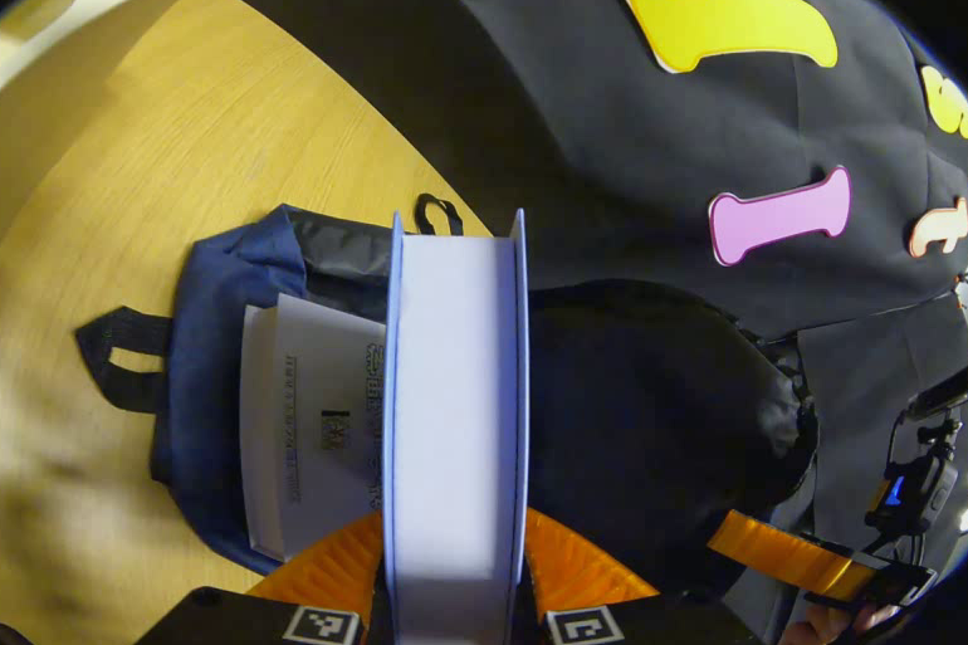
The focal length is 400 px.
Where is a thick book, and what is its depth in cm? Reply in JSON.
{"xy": [455, 308], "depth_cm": 12.2}
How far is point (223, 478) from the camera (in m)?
0.191
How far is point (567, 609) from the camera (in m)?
0.077
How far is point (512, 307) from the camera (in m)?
0.123
